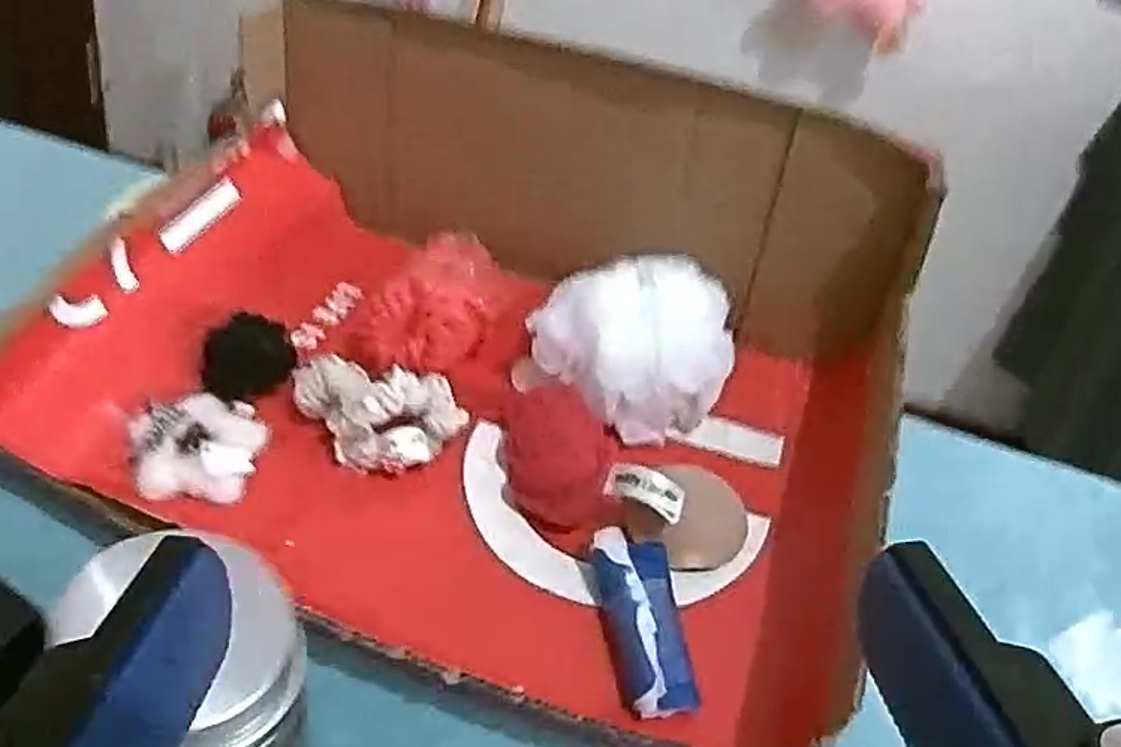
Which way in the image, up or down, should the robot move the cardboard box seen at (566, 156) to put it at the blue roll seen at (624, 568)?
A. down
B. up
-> A
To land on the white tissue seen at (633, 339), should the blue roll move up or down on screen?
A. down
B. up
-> B
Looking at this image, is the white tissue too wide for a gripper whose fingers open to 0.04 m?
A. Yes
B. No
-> A
